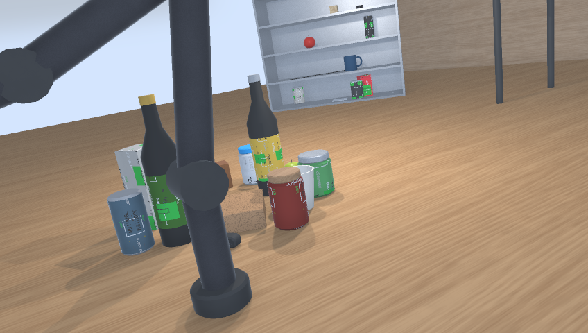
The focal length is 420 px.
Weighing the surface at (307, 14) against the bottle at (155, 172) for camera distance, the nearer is the bottle at (155, 172).
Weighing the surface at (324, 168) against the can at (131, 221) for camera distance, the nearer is the can at (131, 221).
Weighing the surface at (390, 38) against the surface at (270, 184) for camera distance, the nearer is the surface at (270, 184).
